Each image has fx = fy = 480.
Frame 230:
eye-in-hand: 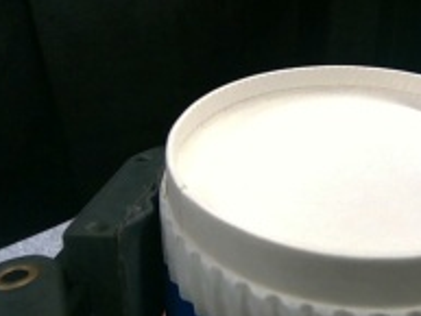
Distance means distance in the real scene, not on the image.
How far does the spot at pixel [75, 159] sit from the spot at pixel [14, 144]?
Looks like 0.5 feet.
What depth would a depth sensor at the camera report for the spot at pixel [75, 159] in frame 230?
The camera is 4.4 feet from the spot at pixel [75, 159] in frame 230.
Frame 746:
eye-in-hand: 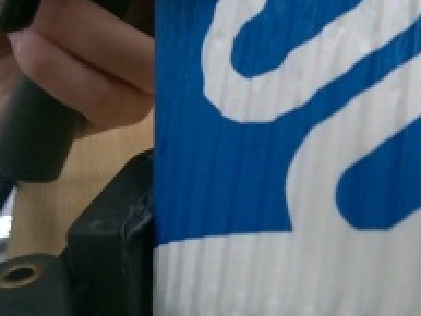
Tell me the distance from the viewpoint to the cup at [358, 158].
Close to 0.2 feet.
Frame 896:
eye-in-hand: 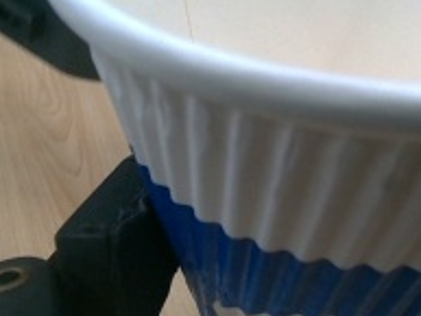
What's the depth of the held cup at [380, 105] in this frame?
That's 0.1 feet.
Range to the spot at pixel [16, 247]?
0.8 feet, roughly.
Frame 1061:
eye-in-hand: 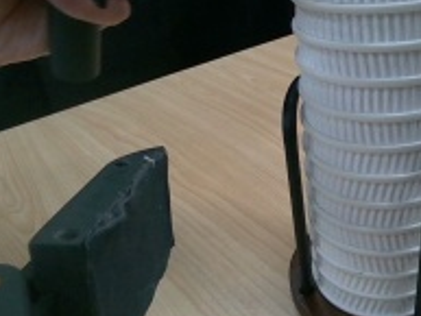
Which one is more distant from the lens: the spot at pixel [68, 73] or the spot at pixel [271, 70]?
The spot at pixel [271, 70] is more distant.
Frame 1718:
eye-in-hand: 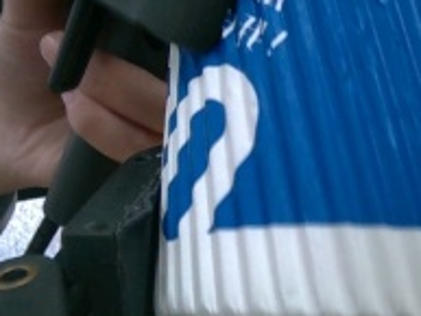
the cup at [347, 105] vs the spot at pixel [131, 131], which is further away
the spot at pixel [131, 131]
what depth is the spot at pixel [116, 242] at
Maybe 0.2 feet.
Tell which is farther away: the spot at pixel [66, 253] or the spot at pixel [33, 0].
The spot at pixel [33, 0] sits farther back.
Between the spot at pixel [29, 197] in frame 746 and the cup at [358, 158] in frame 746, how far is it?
Approximately 0.9 feet.
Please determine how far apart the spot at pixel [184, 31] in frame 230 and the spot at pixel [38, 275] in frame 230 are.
I get 4.2 feet.
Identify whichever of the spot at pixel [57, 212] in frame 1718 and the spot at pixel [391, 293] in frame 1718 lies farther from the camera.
The more distant is the spot at pixel [57, 212] in frame 1718.
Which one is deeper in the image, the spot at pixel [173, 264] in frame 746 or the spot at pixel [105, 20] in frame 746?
The spot at pixel [105, 20] in frame 746 is farther.
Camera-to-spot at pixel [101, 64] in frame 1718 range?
Roughly 0.5 feet from the viewpoint.
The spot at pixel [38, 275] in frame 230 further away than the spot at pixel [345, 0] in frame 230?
No.
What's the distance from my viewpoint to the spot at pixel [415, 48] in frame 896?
Close to 0.3 feet.
